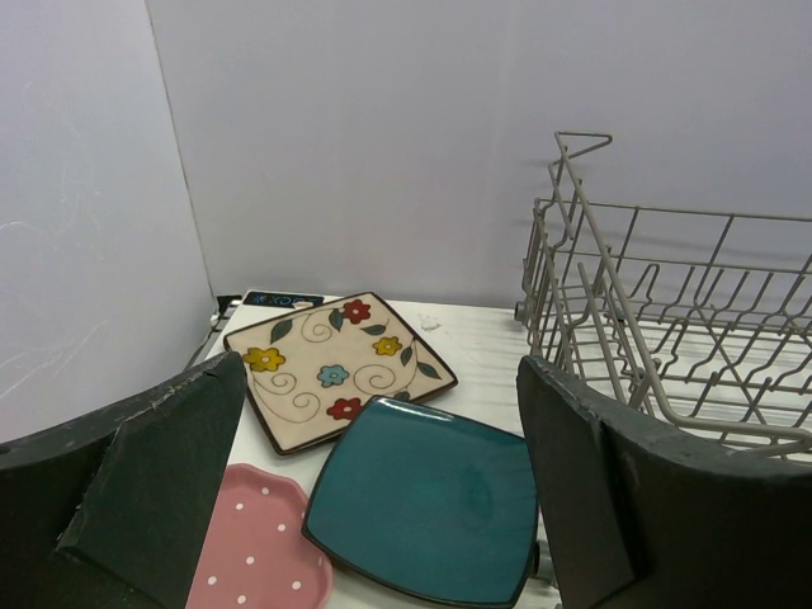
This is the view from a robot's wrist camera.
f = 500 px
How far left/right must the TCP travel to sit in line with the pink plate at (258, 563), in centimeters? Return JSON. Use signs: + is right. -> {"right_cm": -10.3}
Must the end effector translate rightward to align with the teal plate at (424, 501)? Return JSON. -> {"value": true}
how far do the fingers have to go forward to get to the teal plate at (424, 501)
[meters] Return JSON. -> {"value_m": 0.061}
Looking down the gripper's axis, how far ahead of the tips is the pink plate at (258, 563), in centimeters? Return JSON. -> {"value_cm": 0.9}
